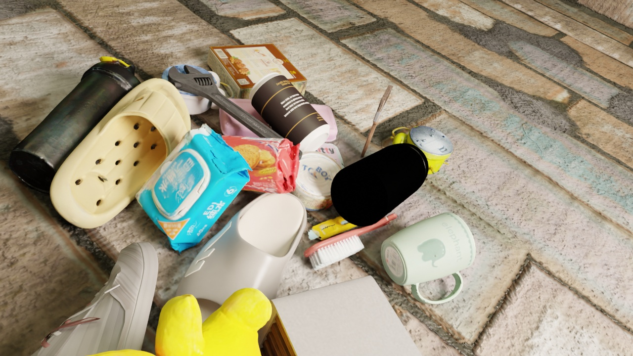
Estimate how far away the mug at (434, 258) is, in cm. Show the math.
Edges: (380, 255), (475, 255)
Real size across the line of sight ≈ 12.8 cm
Size in pixels = 475 - 380 = 95 px
Focal length ≈ 450 px
Depth = focal length × real size / size in pixels = 450 × 12.8 / 95 = 60.6 cm
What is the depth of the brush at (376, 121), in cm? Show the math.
Edges: (390, 85), (361, 156)
Real size across the line of sight ≈ 12.7 cm
Size in pixels = √((390 - 361)² + (156 - 85)²) = 77 px
Depth = focal length × real size / size in pixels = 450 × 12.7 / 77 = 74.2 cm
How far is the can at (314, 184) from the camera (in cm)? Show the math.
Edges: (322, 153), (307, 210)
Real size across the line of sight ≈ 8.8 cm
Size in pixels = √((322 - 307)² + (210 - 153)²) = 59 px
Depth = focal length × real size / size in pixels = 450 × 8.8 / 59 = 67.1 cm
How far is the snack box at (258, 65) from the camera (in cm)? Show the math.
Edges: (210, 47), (305, 90)
Real size across the line of sight ≈ 20.2 cm
Size in pixels = √((305 - 210)² + (90 - 47)²) = 104 px
Depth = focal length × real size / size in pixels = 450 × 20.2 / 104 = 87.4 cm
